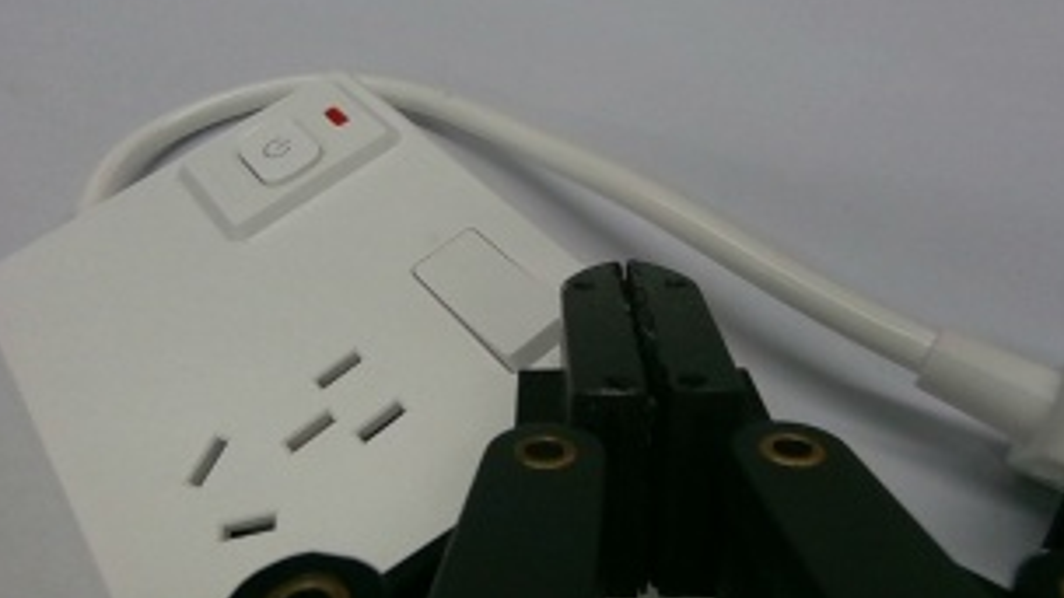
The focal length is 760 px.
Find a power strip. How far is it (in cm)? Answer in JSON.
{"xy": [267, 326], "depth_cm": 12.8}
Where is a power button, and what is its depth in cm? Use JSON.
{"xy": [278, 148], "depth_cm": 15.1}
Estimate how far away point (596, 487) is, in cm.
6.8
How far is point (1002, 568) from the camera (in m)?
0.112
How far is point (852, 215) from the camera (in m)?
0.161
